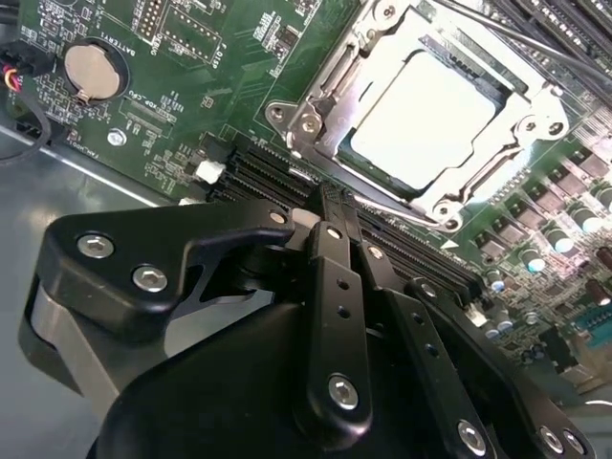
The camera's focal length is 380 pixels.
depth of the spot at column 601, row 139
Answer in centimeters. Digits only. 14.9
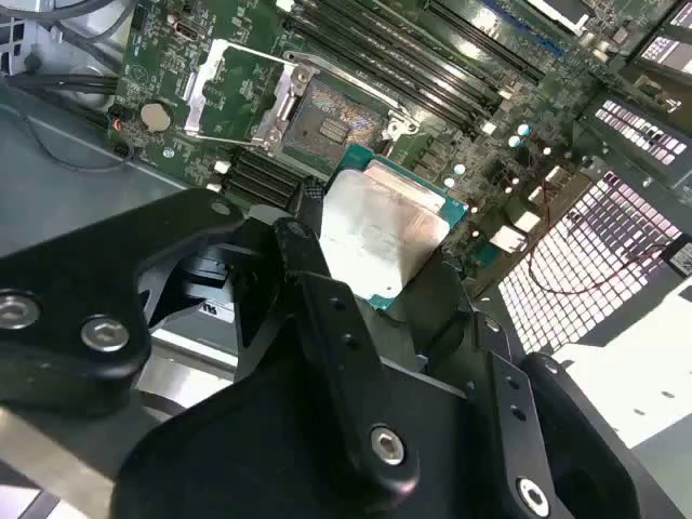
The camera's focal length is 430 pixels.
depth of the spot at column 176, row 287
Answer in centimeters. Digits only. 10.1
